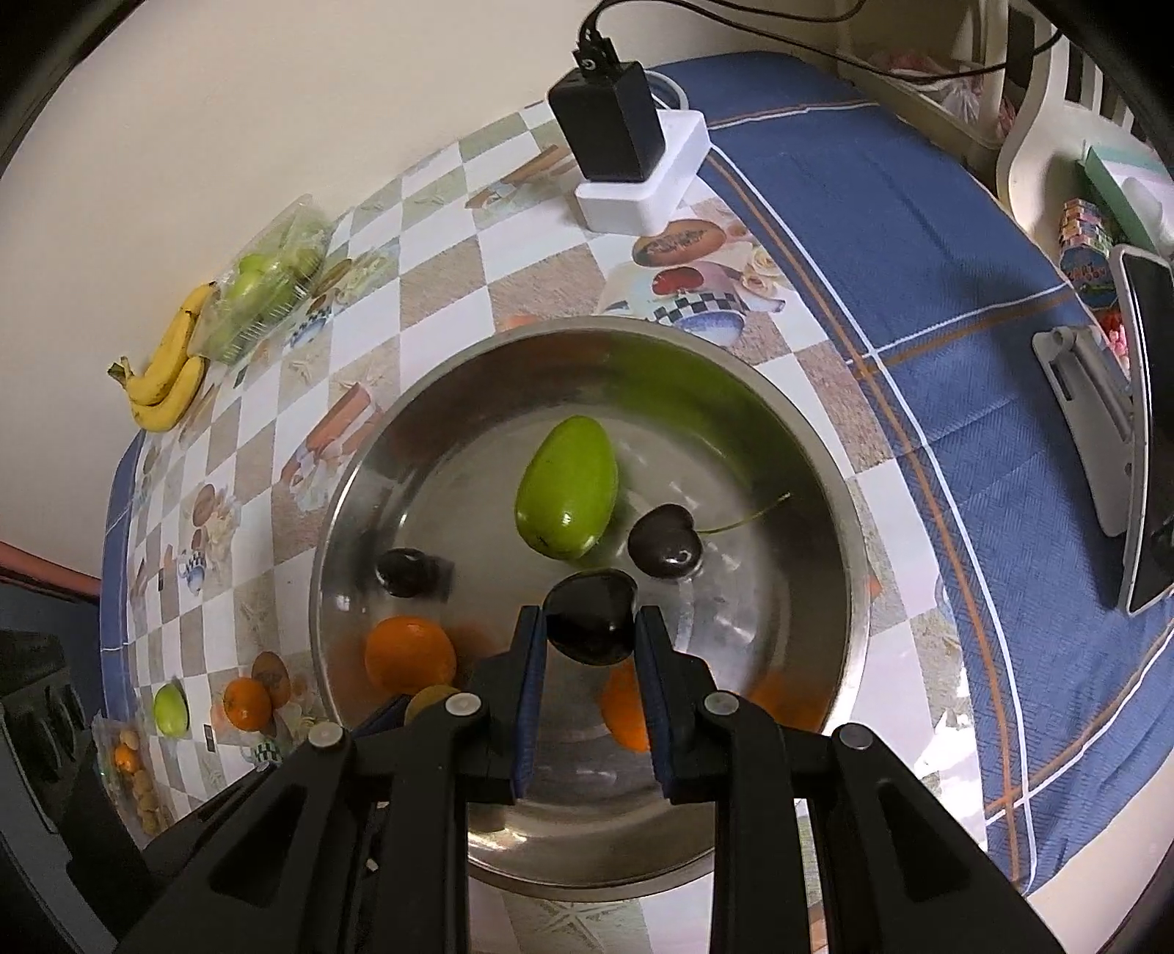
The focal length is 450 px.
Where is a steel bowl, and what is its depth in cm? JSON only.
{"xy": [772, 607], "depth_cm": 15.5}
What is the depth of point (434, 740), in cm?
6.9
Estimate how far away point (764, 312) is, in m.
0.189
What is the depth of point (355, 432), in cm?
25.5
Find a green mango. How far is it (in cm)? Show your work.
Pixel: (569, 488)
Opposite edges: (539, 552), (601, 426)
Size in pixels = sqrt((601 - 539)^2 + (552 - 426)^2) = 140 px
Physical size ≈ 5.3 cm
Distance = focal length * physical size / size in pixels = 450 * 5.3 / 140 = 17.0 cm
